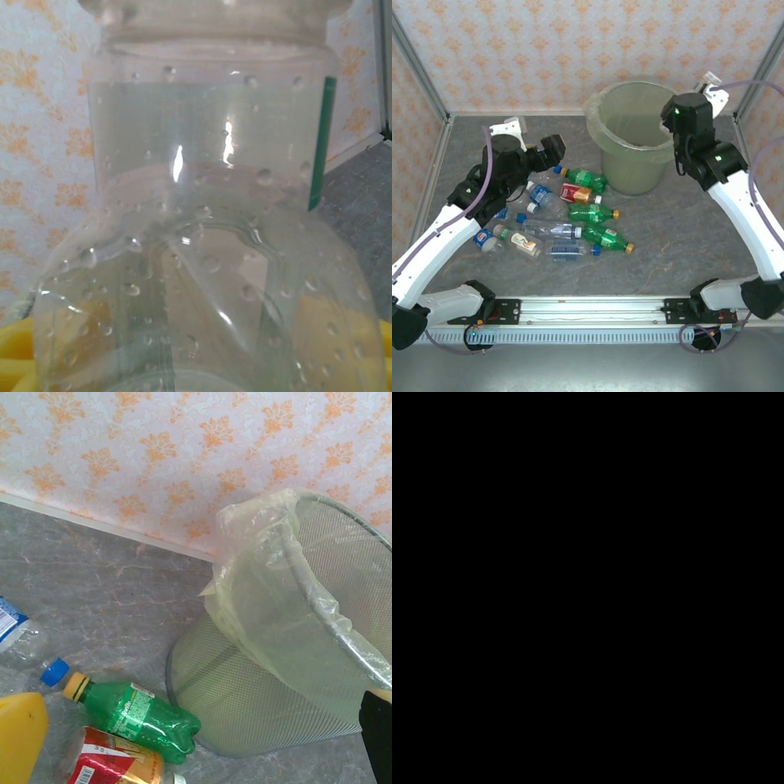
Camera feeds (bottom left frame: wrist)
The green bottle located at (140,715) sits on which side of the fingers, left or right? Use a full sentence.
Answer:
Relative to the end effector, the green bottle located at (140,715) falls on the left.
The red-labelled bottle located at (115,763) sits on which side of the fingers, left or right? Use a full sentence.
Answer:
Relative to the end effector, the red-labelled bottle located at (115,763) falls on the left.
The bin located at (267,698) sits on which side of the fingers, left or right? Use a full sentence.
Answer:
Relative to the end effector, the bin located at (267,698) falls on the right.
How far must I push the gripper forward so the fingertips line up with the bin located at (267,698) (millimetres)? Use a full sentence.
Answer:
The gripper's remaining advance to be level with the bin located at (267,698) is 173 mm.
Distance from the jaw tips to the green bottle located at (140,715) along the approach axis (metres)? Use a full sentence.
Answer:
The axial distance from the jaws to the green bottle located at (140,715) is 0.186 m.
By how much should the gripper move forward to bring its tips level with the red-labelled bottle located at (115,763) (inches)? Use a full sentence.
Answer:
The red-labelled bottle located at (115,763) lies ahead of the gripper tips, along the gripper axis, by 5.3 in.
